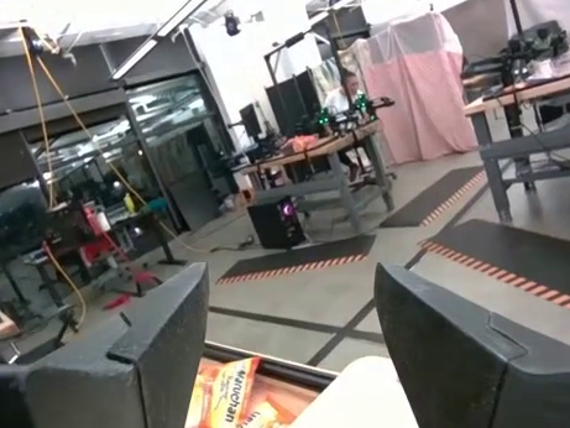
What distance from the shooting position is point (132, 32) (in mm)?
5223

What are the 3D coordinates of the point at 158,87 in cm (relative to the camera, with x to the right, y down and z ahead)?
(-177.2, -177.6, 554.9)

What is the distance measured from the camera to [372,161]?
393.1 centimetres

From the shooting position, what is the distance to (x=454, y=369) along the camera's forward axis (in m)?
0.072

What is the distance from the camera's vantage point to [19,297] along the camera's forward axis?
4.269m

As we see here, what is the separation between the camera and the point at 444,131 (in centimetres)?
495.5

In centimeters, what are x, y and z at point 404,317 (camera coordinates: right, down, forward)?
(2.6, 2.2, 8.9)

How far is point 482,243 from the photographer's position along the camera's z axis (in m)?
2.643

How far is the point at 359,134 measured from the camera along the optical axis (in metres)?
3.651

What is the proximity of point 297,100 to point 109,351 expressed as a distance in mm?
4262

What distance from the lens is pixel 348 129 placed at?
3736mm

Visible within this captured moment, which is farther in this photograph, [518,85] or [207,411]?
[518,85]

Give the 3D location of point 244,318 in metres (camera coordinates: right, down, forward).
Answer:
(-0.298, 0.751, 2.887)

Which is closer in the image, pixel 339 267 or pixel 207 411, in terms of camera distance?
pixel 207 411

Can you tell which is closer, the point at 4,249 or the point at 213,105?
the point at 4,249

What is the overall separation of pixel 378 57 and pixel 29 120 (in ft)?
14.094

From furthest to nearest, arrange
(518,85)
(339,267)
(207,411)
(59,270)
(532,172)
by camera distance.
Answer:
(59,270) > (339,267) > (532,172) > (518,85) > (207,411)

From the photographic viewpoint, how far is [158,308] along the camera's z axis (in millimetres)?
76

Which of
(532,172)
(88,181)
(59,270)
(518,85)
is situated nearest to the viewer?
(518,85)

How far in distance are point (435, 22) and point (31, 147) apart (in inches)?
191.59

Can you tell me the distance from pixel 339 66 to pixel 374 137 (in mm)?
787

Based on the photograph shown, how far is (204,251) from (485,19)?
380.0cm

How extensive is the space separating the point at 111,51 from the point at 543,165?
506.8 cm
